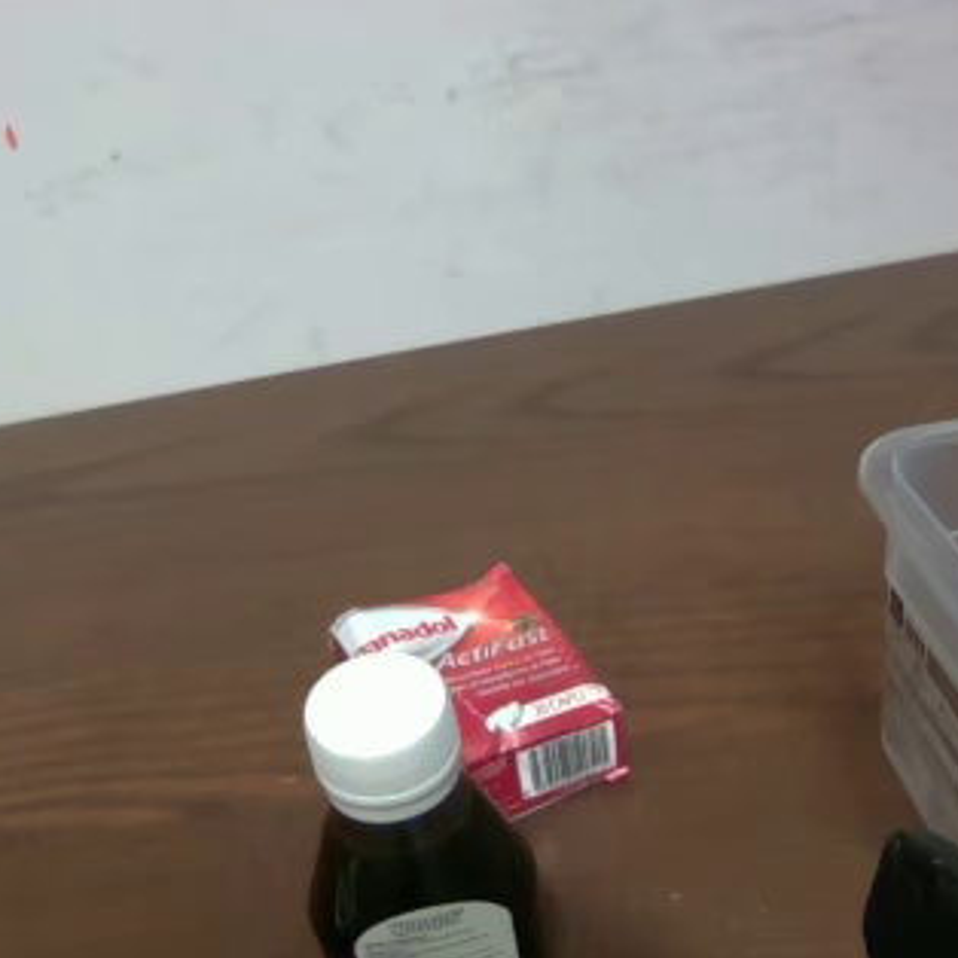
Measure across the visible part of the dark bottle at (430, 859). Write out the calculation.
True size ≈ 4.7 cm
Opposite edges: (315, 873), (524, 848)
Apparent size = √((524 - 315)² + (873 - 848)²) = 210 px
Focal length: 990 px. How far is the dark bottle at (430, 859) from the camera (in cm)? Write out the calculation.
Distance from the camera = focal length × true size / apparent size = 990 × 4.7 / 210 = 22.2 cm
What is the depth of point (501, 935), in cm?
22.0
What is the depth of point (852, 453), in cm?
43.2
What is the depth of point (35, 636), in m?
0.437
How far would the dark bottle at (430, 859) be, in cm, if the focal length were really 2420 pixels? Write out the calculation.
Distance from the camera = focal length × true size / apparent size = 2420 × 4.7 / 210 = 54.2 cm
